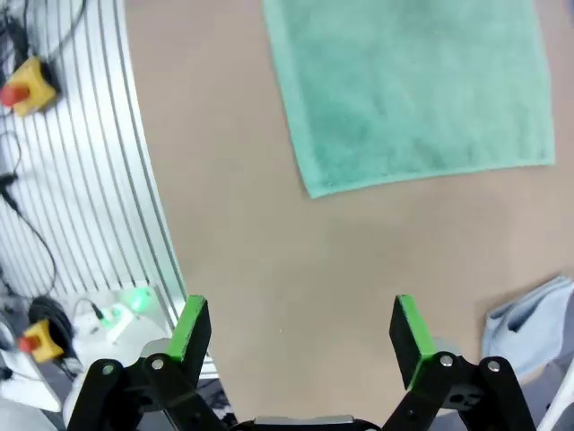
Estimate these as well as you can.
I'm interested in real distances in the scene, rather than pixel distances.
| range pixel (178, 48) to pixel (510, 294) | 53.8 cm |
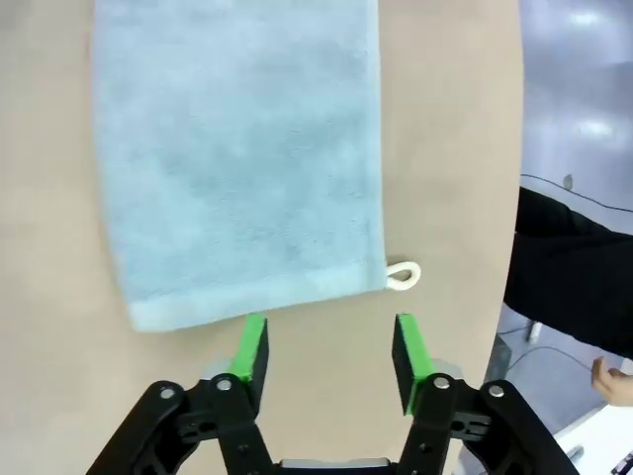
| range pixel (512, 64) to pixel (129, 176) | 28.7 cm |
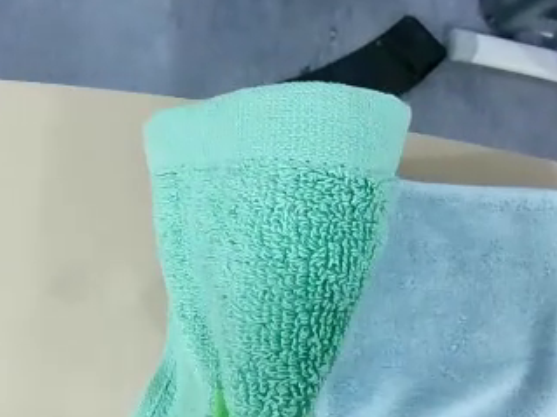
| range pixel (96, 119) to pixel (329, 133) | 26.6 cm |
